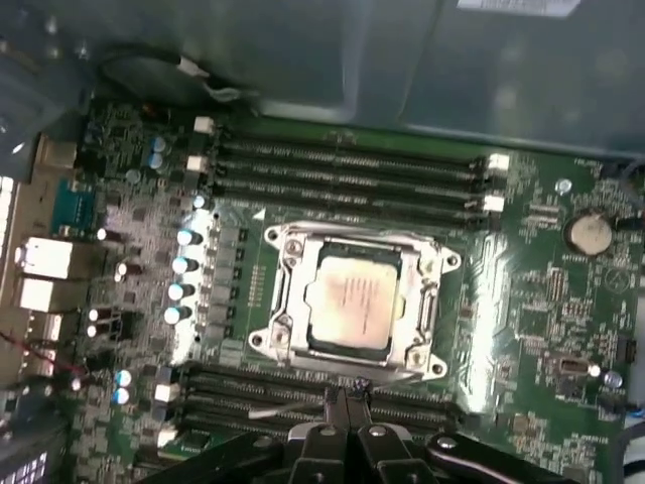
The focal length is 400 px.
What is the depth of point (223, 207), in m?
0.22
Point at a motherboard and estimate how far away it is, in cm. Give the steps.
Position in the image: (289, 257)
Edge pixels: (89, 291), (636, 292)
Apparent size = sqrt((636 - 89)^2 + (292 - 291)^2) = 547 px
Physical size ≈ 29.1 cm
Depth = focal length * physical size / apparent size = 400 * 29.1 / 547 = 21.3 cm
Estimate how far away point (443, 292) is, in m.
0.21
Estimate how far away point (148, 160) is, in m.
0.21
